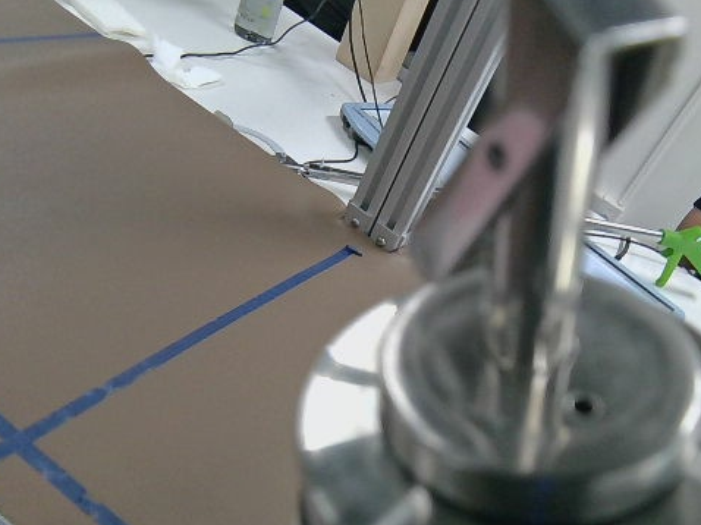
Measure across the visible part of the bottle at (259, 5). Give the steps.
Actual span: about 6.6 cm
Edge pixels: (240, 0), (278, 10)
Span in pixels = sqrt((278 - 240)^2 + (10 - 0)^2) = 39 px
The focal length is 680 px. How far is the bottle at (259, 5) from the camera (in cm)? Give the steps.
Depth = focal length * actual span / span in pixels = 680 * 6.6 / 39 = 115.1 cm
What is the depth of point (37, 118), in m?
0.594
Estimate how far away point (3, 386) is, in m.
0.389
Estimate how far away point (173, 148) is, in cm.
64.8
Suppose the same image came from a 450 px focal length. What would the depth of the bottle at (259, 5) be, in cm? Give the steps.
Depth = focal length * actual span / span in pixels = 450 * 6.6 / 39 = 76.2 cm
